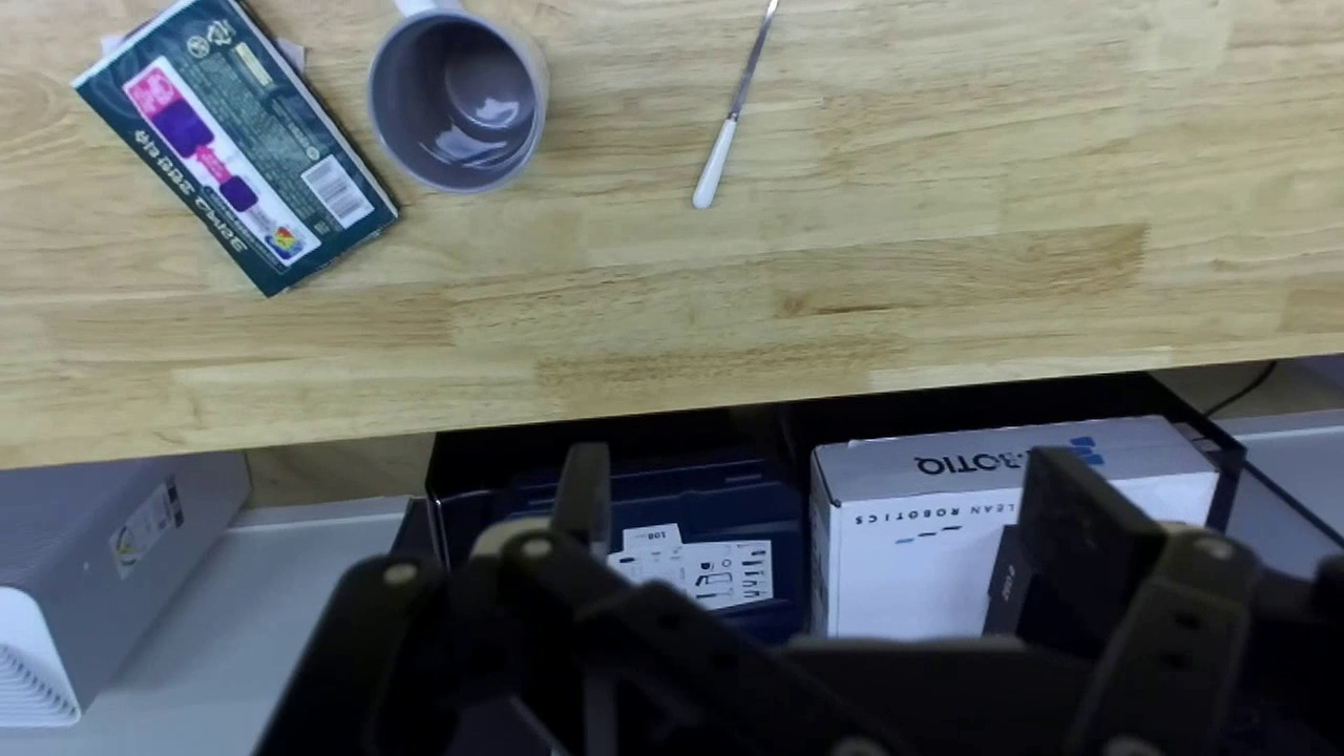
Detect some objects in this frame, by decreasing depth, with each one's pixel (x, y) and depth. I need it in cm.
1. white cardboard box: [208, 676], 113.1 cm
2. white cardboard box: [906, 531], 84.4 cm
3. white handled knife: [706, 188], 51.6 cm
4. gray mug: [457, 97], 48.1 cm
5. dark green packet: [197, 91], 45.1 cm

